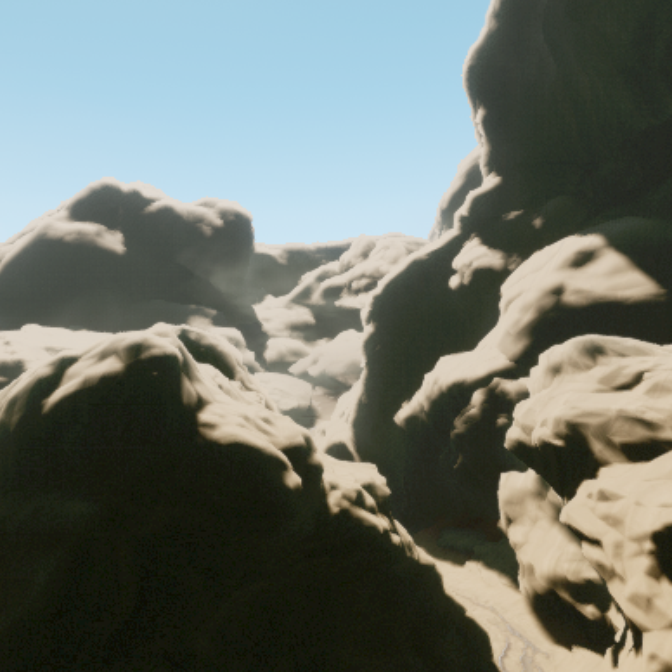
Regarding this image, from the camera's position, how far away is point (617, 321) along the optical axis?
29.0 m

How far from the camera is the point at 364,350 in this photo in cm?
4561

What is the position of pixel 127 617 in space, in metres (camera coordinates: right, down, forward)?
(-4.50, 6.05, 11.22)

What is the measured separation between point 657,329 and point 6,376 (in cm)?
4678

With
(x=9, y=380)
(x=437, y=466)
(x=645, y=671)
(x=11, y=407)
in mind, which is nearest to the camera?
(x=11, y=407)

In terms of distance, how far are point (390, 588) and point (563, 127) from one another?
36238mm

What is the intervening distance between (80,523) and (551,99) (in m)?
42.5

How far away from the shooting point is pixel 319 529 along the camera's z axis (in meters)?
14.5

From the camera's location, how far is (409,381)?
4168 cm

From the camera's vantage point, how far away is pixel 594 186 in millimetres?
39712

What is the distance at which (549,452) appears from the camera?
19256 mm

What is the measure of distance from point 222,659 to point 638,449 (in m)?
13.6

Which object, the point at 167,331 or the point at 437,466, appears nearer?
the point at 167,331

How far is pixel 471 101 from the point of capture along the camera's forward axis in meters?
46.9

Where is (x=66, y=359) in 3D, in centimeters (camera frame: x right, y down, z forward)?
(-631, 56, 1222)

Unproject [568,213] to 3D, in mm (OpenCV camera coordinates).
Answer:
(14923, -7890, 38830)

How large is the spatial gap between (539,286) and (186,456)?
2603 cm

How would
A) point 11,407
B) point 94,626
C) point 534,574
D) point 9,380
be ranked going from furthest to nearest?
point 9,380 → point 534,574 → point 11,407 → point 94,626

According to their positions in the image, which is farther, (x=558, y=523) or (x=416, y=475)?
(x=416, y=475)

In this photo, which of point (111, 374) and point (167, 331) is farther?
point (167, 331)

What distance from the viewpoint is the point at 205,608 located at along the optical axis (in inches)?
503

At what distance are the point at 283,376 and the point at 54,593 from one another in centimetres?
6193

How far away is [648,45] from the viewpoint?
3746 cm
